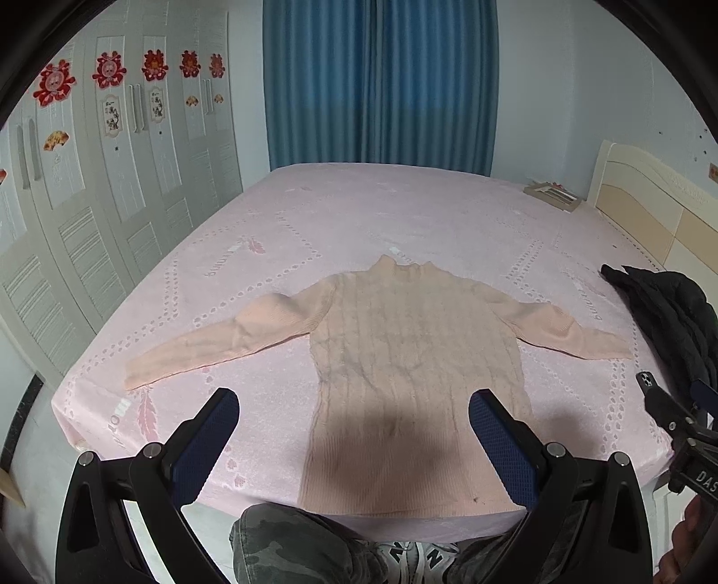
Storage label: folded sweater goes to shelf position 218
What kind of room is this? It is a bedroom with a large bed in the middle.
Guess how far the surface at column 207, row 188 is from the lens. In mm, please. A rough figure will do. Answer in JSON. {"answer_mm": 1769}
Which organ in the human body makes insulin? The pancreas
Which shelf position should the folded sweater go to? Shelf position 218
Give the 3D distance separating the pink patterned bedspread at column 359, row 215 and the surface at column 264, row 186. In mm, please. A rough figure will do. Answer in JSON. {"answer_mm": 635}
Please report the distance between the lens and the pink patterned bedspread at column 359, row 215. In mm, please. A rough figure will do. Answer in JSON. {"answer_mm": 830}
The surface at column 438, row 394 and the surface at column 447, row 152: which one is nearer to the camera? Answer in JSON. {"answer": "surface at column 438, row 394"}
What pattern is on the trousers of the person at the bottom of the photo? Camouflage
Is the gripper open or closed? Open
